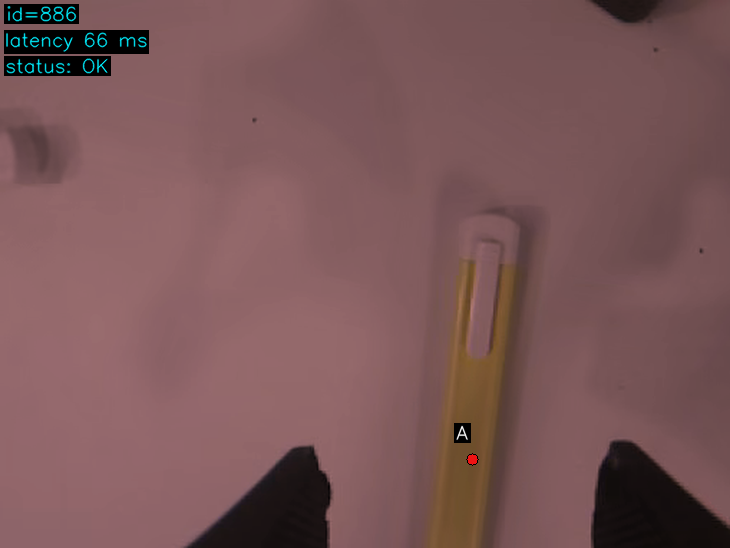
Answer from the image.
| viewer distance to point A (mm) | 186 |
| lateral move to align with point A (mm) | right: 5 |
